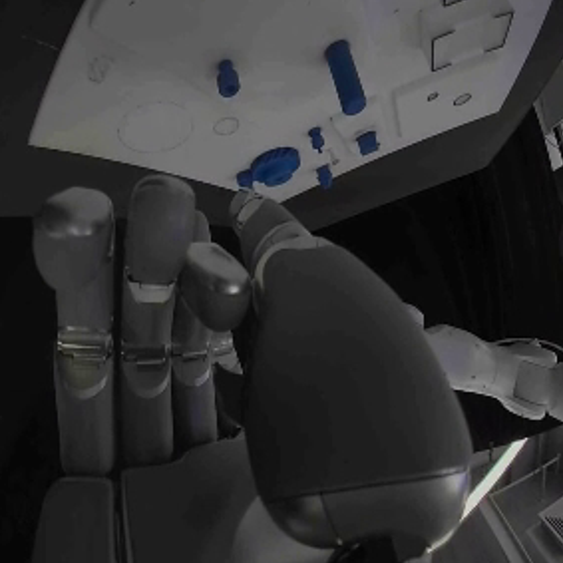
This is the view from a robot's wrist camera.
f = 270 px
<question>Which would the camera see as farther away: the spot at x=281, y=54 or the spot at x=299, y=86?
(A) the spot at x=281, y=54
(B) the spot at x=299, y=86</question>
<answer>B</answer>
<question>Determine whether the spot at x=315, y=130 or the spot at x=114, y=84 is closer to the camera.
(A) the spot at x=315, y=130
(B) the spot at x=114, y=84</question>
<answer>B</answer>
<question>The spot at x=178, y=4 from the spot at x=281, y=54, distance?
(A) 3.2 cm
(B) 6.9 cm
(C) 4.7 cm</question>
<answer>B</answer>
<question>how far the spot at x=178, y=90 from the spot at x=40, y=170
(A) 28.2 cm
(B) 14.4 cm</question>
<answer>B</answer>
